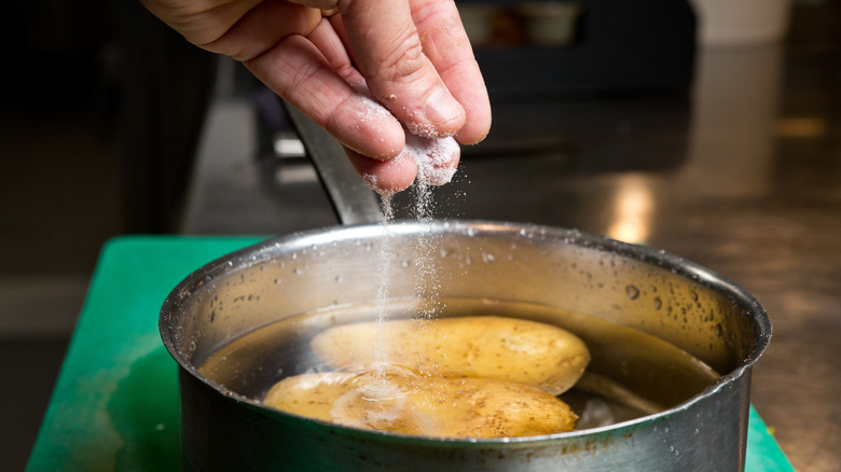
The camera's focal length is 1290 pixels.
Q: Where along the depth axis is the submerged potato at (423, 404), counting from the camera?
Options: 0.40 m | 0.81 m
A: 0.40 m
Q: The submerged potato at (423, 404) — how long is it?
Options: 0.03 m | 0.04 m | 0.10 m | 0.06 m
A: 0.10 m
